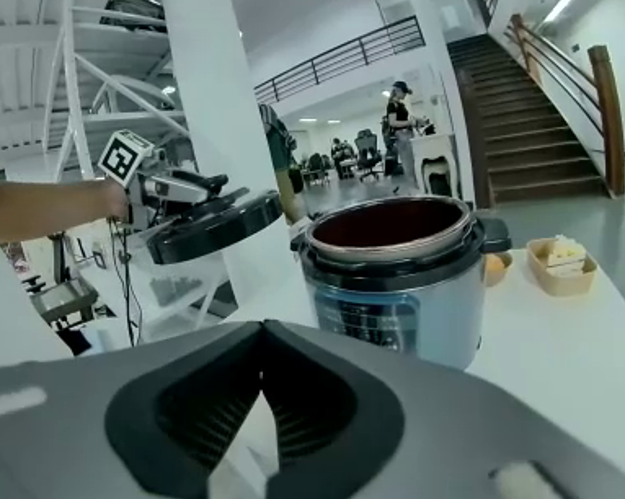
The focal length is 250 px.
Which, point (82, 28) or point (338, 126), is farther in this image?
point (338, 126)

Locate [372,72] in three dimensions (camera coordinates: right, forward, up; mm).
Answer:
(1688, 5242, 4332)

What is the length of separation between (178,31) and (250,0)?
6.15 meters

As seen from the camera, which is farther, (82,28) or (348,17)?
(348,17)

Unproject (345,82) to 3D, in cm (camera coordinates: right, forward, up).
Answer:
(101.0, 562.3, 432.7)

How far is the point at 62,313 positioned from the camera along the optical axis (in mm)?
1006

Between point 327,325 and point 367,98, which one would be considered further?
point 367,98

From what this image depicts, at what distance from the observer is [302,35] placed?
5450mm

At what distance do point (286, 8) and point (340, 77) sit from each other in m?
2.46

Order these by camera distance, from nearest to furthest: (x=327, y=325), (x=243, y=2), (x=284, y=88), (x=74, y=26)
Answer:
(x=327, y=325) → (x=74, y=26) → (x=243, y=2) → (x=284, y=88)

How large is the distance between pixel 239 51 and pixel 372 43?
6.28 m

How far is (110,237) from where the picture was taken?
2.237 ft

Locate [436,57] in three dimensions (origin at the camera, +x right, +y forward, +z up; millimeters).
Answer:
(1338, 1947, 1829)

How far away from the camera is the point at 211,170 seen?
91.1cm

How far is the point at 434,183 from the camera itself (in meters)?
2.92

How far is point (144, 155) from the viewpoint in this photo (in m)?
0.29

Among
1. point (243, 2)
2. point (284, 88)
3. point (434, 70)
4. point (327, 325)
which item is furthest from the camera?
point (284, 88)

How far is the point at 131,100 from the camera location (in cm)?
75.7

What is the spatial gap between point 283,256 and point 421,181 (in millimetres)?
2029

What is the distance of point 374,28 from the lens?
4.78 meters

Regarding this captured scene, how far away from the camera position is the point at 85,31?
1.558 feet

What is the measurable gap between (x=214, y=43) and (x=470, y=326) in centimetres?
120.4

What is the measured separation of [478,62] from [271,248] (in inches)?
200.76
